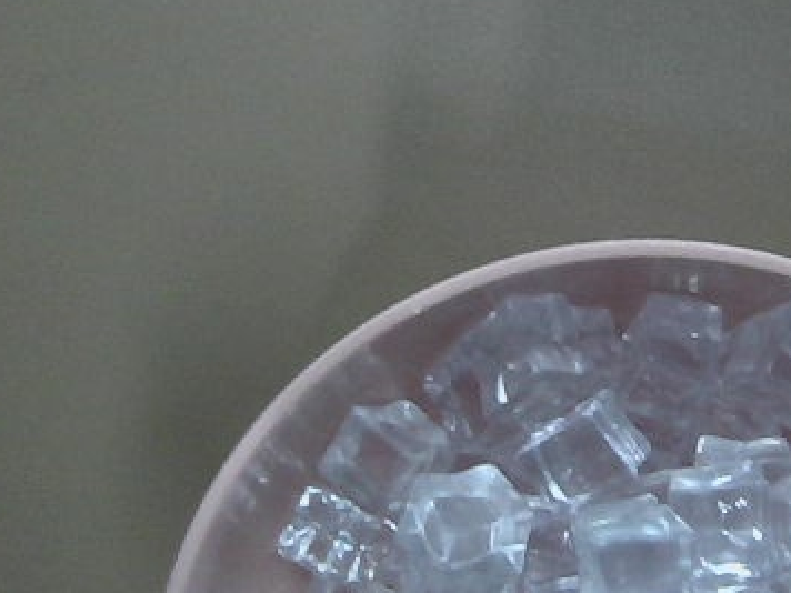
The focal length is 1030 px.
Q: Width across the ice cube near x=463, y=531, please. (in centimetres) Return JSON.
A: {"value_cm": 3.4}
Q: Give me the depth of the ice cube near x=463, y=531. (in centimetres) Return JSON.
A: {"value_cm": 24.6}
